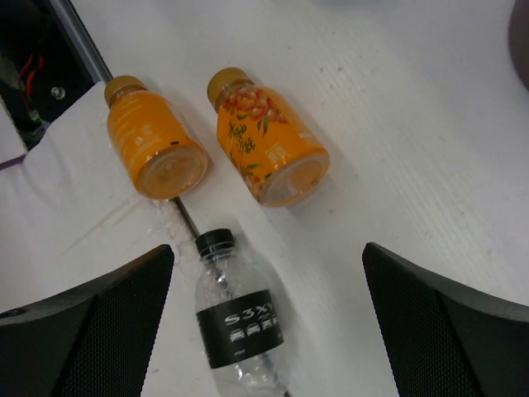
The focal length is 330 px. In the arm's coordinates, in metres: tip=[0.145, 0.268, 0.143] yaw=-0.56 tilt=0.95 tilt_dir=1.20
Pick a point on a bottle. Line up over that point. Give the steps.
Bottle: pixel (279, 160)
Where the gripper would land: (309, 232)
Offset right in the image: about -0.009 m
Offset up in the image: about 0.049 m
Image right, in the arm's axes = (cos(yaw), sin(yaw)) = (cos(-0.56), sin(-0.56)) = (0.847, -0.531)
Image up, in the arm's axes = (-sin(yaw), cos(yaw)) = (0.531, 0.847)
Move = offset right * image right + offset up * image up = -0.009 * (0.847, -0.531) + 0.049 * (0.531, 0.847) = (0.018, 0.046) m
Goal = tip + move = (0.145, 0.268) + (0.018, 0.046) = (0.163, 0.314) m
Length of the move = sqrt(0.018^2 + 0.046^2) = 0.049 m
Already lined up (within 0.02 m)? 0.049 >= 0.02, so no
